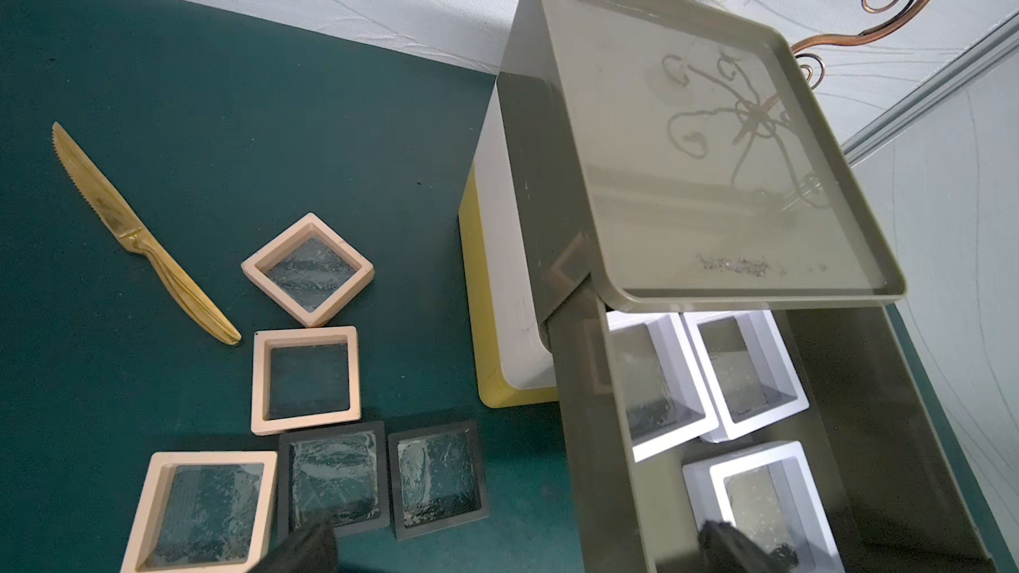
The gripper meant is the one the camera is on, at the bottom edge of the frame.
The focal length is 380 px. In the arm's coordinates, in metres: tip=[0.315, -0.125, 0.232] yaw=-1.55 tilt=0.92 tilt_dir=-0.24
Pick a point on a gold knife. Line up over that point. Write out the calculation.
Gold knife: pixel (144, 236)
Spot straight below the gripper: (429, 522)
Offset right in the picture ≈ -0.227 m
Offset up in the picture ≈ 0.186 m
Picture right, in the arm's axes = (cos(yaw), sin(yaw)) = (cos(-1.55), sin(-1.55)) = (0.021, -1.000)
Picture up, in the arm's axes = (-sin(yaw), cos(yaw)) = (1.000, 0.021)
Move = offset right * picture right + offset up * picture up = -0.227 * (0.021, -1.000) + 0.186 * (1.000, 0.021) = (0.181, 0.231) m
New position = tip + move = (0.315, -0.125) + (0.181, 0.231) = (0.496, 0.106) m
Distance to move = sqrt(0.181^2 + 0.231^2) = 0.293 m
Lined up before the move (within 0.02 m)? 0.293 >= 0.02, so no
